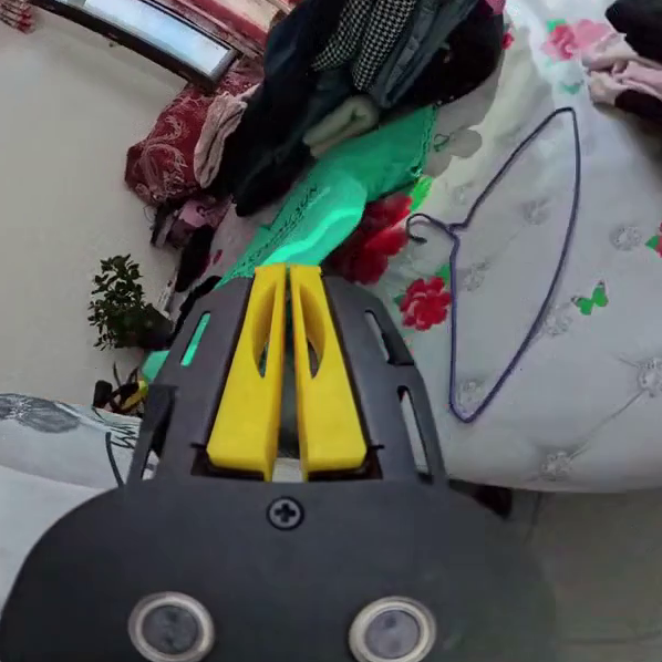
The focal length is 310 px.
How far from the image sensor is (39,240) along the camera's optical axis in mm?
1058

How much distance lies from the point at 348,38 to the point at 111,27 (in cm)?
160.0

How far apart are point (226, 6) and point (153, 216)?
1296 mm

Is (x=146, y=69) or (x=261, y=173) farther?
(x=146, y=69)

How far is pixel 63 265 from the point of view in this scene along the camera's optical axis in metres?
1.161

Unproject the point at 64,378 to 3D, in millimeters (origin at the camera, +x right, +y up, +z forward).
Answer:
(-1288, -297, 1173)

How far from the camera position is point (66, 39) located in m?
0.904

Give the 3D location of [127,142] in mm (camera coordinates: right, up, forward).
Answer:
(-1187, 1094, 1338)

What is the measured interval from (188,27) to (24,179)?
1.363 metres

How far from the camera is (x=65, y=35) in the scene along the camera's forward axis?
89.0 centimetres

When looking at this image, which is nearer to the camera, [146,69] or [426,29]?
[426,29]

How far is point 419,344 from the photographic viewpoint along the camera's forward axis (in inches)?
14.72

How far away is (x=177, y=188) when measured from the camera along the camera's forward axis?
127.4cm

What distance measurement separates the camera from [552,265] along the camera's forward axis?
10.89 inches

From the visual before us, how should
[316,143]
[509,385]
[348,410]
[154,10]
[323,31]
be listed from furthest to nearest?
[154,10], [316,143], [323,31], [509,385], [348,410]

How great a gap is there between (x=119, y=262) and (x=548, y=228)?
1.374m

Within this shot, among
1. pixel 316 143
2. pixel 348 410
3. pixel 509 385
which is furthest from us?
pixel 316 143

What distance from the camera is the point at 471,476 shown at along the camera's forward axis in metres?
0.286

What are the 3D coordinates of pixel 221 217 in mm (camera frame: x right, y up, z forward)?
(-527, 548, 1375)

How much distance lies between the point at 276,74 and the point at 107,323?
3.737 feet

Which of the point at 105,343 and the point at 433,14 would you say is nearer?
the point at 433,14

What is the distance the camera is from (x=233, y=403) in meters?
0.071

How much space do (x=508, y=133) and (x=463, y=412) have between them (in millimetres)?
374
